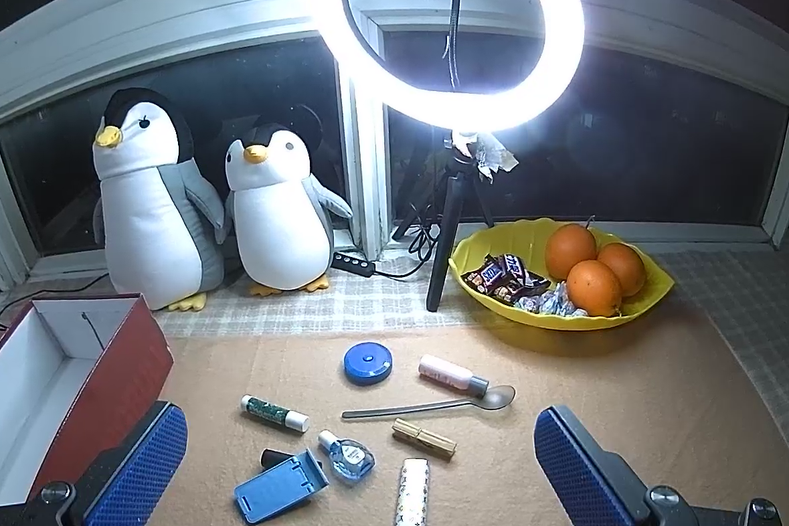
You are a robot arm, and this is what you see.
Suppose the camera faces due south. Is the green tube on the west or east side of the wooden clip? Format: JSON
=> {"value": "east"}
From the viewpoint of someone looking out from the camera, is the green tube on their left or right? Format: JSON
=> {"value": "left"}
